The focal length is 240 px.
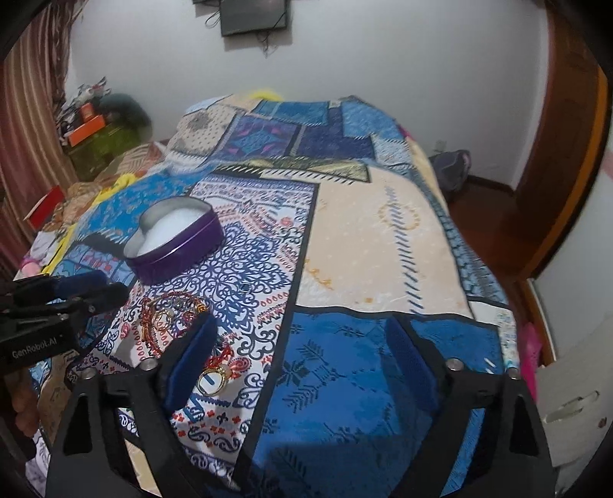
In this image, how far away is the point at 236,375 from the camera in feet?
0.43

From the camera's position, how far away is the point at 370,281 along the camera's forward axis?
201 mm

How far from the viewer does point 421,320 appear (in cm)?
16.5

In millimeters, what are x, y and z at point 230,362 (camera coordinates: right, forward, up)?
(-45, 140, -72)

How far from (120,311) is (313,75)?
1490mm

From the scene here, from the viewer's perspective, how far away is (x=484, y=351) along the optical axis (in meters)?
0.14

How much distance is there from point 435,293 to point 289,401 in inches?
6.20

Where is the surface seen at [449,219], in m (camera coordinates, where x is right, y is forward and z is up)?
(0.218, 0.291, 0.050)

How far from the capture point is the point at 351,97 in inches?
28.18

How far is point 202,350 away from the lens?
90 mm

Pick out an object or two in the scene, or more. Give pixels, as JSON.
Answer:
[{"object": "gold ring", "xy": [213, 379]}]

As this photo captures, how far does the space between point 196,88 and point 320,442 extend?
175.8 centimetres

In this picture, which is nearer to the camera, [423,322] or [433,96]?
[423,322]

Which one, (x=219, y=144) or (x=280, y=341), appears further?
(x=219, y=144)

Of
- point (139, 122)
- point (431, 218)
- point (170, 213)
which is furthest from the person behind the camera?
point (139, 122)

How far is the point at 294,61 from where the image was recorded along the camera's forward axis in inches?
41.68

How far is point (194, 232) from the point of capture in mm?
194

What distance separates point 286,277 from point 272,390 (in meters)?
0.10
